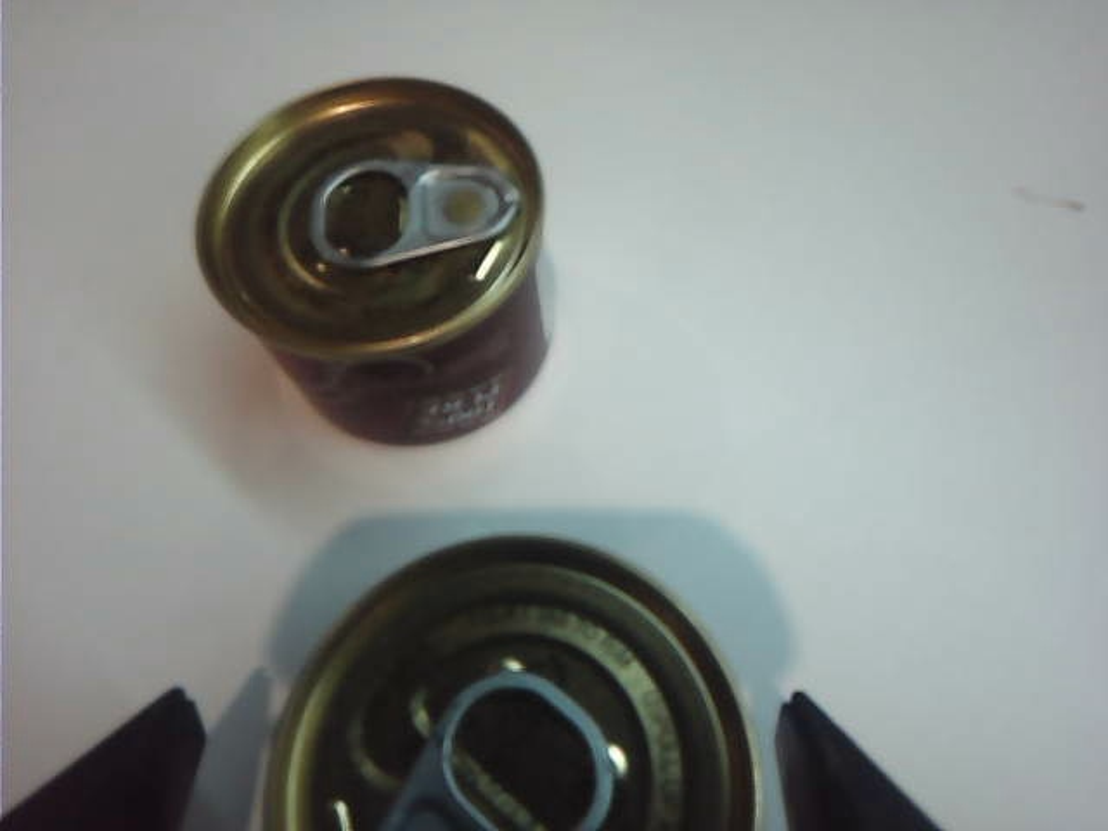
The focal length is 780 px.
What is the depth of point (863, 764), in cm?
8.4
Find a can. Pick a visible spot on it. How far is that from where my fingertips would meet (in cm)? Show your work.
Where the fingertips would meet: at (490, 719), depth ~ 9.6 cm
Can: at (371, 220), depth ~ 12.7 cm
Forward = object depth - fingertip depth = 12.7 - 9.6 = 3.1 cm
Right of the fingertips ~ -2.2 cm
Down from the fingertips ~ -6.8 cm
Straight-line distance = sqrt(forward**2 + right**2 + down**2) = sqrt(3.1**2 + (-2.2)**2 + (-6.8)**2) = 7.8 cm
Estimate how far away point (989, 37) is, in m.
0.19
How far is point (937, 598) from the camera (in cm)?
13.3
